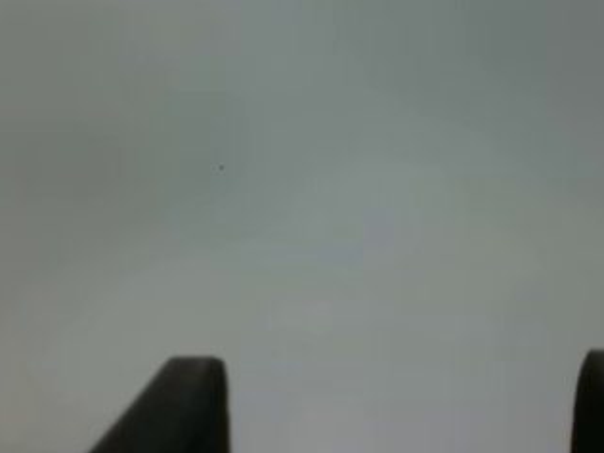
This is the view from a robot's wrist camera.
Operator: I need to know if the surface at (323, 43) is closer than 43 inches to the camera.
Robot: Yes
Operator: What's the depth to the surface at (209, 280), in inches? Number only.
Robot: 16.4
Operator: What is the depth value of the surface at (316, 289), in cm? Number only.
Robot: 41.5
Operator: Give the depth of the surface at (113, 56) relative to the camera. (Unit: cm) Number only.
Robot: 46.5
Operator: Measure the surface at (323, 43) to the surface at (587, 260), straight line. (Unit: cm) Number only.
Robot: 13.8
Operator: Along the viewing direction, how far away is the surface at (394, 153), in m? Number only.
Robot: 0.443
